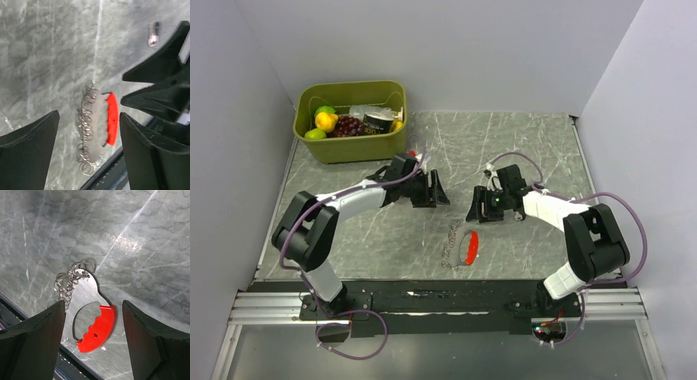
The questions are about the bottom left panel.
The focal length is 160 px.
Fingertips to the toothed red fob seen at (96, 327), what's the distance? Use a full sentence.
The gap from the gripper tips to the toothed red fob seen at (96, 327) is around 7.3 centimetres.
